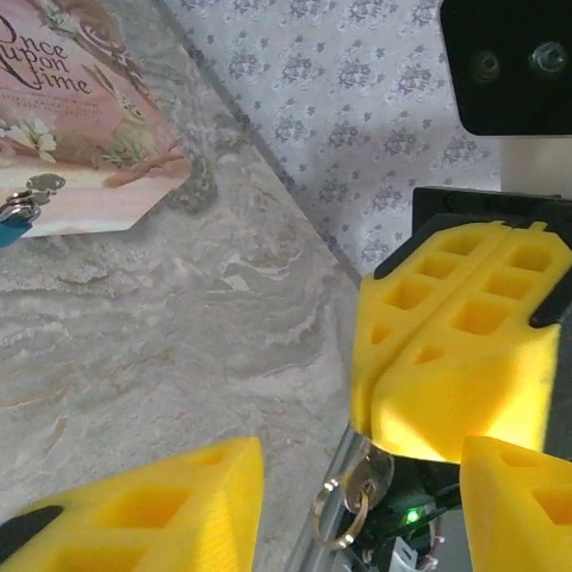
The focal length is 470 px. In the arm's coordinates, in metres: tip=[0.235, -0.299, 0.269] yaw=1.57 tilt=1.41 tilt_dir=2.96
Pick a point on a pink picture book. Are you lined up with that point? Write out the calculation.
Pink picture book: at (53, 107)
Where the gripper would land if lowered straight down: (361, 462)
Error right in the picture ≈ -0.120 m
Error up in the picture ≈ 0.251 m
Picture right, in the arm's axes = (cos(yaw), sin(yaw)) = (cos(1.57), sin(1.57)) = (0.001, 1.000)
Picture up, in the arm's axes = (-sin(yaw), cos(yaw)) = (-1.000, 0.001)
Move = error right × picture right + error up × picture up = -0.120 × (0.001, 1.000) + 0.251 × (-1.000, 0.001) = (-0.251, -0.120) m
Goal = tip + move = (0.235, -0.299) + (-0.251, -0.120) = (-0.016, -0.419) m
Length of the move = √((-0.251)² + (-0.120)²) = 0.278 m
Lined up (within 0.02 m)? 0.278 ≥ 0.02, so no
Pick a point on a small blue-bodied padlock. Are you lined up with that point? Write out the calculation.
Small blue-bodied padlock: at (10, 217)
Where the gripper would land if lowered straight down: (361, 462)
Error right in the picture ≈ -0.095 m
Error up in the picture ≈ 0.195 m
Picture right, in the arm's axes = (cos(yaw), sin(yaw)) = (cos(1.57), sin(1.57)) = (0.001, 1.000)
Picture up, in the arm's axes = (-sin(yaw), cos(yaw)) = (-1.000, 0.001)
Move = error right × picture right + error up × picture up = -0.095 × (0.001, 1.000) + 0.195 × (-1.000, 0.001) = (-0.195, -0.095) m
Goal = tip + move = (0.235, -0.299) + (-0.195, -0.095) = (0.040, -0.394) m
Length of the move = √((-0.195)² + (-0.095)²) = 0.217 m
Lined up (within 0.02 m)? 0.217 ≥ 0.02, so no
